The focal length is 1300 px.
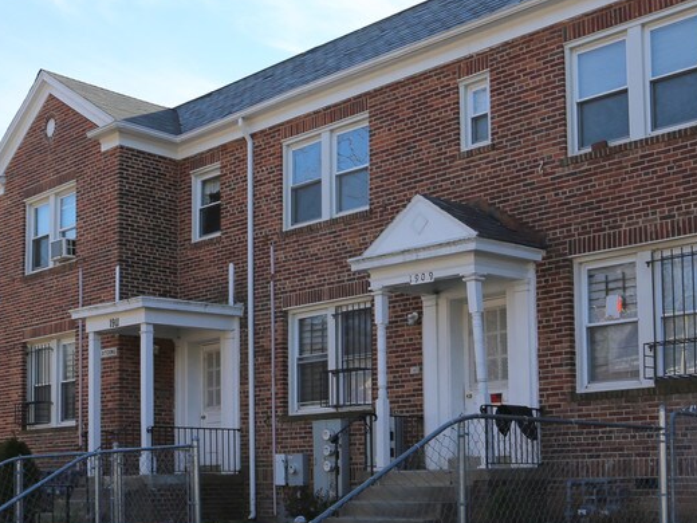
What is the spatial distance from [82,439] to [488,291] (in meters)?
8.66

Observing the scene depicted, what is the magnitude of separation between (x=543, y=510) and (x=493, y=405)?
6.24 feet

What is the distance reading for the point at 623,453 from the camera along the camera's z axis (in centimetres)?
1432

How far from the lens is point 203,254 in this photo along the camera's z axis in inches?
843

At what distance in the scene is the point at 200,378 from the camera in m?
21.7

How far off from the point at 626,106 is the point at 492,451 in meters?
4.30

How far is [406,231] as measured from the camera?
16107 millimetres

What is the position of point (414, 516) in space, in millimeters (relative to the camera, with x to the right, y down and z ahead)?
(711, 2718, 13859)

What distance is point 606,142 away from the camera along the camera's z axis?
1488 centimetres

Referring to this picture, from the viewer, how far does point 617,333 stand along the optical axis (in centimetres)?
1478

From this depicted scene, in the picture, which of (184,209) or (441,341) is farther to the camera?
(184,209)

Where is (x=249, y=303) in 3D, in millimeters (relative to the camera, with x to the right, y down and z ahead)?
(-1509, 647, 20108)

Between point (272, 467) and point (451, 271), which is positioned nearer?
point (451, 271)

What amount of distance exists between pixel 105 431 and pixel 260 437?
2.92 metres

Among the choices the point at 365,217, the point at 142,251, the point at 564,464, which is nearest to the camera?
the point at 564,464

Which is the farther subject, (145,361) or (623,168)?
(145,361)

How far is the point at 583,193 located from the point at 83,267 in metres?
10.2

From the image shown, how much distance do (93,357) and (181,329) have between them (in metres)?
1.53

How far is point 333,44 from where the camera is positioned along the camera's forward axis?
69.6ft

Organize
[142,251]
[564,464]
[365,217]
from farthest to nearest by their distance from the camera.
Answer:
1. [142,251]
2. [365,217]
3. [564,464]

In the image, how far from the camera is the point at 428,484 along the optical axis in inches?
568

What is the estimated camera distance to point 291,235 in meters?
19.5

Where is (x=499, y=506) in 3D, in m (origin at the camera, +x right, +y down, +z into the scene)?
(1.56, 2.53, 13.38)
